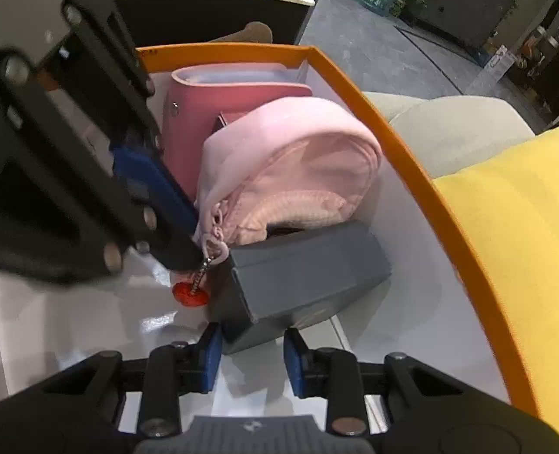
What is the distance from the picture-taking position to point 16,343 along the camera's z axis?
0.121m

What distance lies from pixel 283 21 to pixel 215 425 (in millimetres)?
779

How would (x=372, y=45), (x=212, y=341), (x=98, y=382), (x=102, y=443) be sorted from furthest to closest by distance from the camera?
1. (x=372, y=45)
2. (x=212, y=341)
3. (x=98, y=382)
4. (x=102, y=443)

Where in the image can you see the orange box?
(408, 156)

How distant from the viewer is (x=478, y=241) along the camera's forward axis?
8.26 inches

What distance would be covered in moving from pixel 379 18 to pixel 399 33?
0.802 feet

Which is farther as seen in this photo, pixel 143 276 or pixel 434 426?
pixel 143 276

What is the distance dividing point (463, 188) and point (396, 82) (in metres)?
1.463

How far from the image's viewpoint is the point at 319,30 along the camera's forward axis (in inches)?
60.48

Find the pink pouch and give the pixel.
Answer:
[290, 166]

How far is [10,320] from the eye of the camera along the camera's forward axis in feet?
0.411

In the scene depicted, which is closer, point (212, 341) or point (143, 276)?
point (212, 341)

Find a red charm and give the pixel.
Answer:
(190, 295)

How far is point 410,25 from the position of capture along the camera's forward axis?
242.6cm

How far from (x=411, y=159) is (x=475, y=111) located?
334 millimetres

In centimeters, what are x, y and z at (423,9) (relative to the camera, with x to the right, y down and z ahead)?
(134.8, -203.9, 230.4)

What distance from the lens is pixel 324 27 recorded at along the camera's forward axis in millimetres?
1588

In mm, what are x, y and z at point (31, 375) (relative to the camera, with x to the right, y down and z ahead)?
(-125, 72, 116)

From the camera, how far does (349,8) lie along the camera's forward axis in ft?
6.703

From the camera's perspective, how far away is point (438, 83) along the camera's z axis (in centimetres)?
172.3
